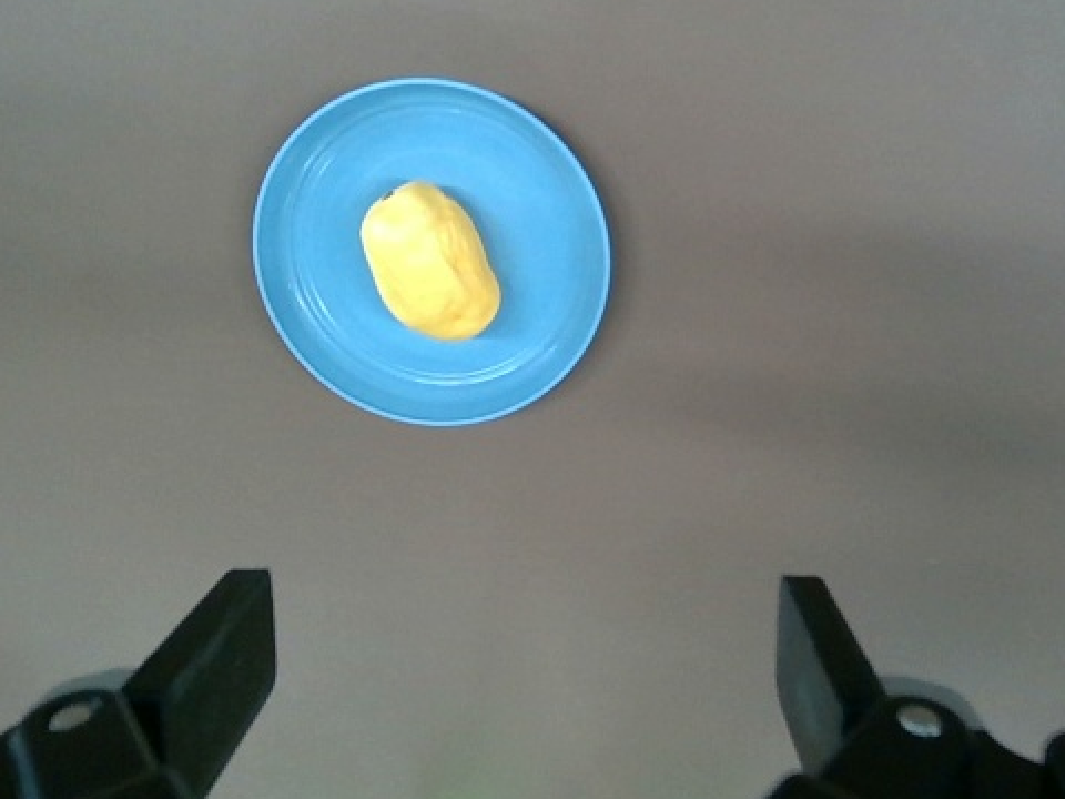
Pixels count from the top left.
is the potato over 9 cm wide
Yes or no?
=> No.
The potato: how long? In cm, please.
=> 8.6 cm.
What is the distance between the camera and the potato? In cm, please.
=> 44.3 cm.
